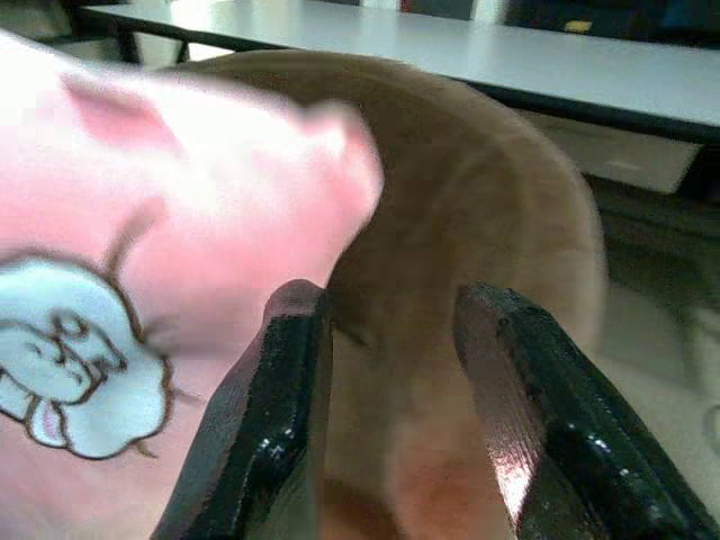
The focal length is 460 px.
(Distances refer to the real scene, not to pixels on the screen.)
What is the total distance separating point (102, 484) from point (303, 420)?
0.173 meters

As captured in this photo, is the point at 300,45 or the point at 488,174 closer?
the point at 488,174

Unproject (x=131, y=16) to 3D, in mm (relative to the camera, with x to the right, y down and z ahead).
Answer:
(-501, -551, 1001)

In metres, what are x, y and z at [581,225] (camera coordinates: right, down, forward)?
(0.214, -0.039, 0.436)

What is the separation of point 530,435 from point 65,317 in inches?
6.21

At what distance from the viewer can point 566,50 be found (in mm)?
886

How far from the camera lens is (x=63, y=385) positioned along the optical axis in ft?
0.544

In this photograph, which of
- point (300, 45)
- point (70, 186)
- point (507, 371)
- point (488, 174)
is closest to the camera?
point (507, 371)

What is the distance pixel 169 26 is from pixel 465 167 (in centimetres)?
75.1

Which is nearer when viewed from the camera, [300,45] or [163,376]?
[163,376]

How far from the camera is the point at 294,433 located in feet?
0.193

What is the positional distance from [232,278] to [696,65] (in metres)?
0.994

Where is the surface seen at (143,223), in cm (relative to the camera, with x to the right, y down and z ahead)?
(-7.6, -1.5, 16.1)

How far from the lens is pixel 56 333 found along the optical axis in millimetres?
160

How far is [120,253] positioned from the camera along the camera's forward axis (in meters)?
0.159

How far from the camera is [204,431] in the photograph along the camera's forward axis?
62 mm

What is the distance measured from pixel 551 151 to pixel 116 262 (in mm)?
487

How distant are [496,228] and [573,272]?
0.086m

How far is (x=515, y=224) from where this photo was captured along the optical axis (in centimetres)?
44.3

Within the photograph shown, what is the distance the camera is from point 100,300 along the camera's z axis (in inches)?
6.25

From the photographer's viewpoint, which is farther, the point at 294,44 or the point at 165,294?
the point at 294,44

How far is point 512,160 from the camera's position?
0.506 meters

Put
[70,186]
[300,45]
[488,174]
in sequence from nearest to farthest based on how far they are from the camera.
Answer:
[70,186] < [488,174] < [300,45]
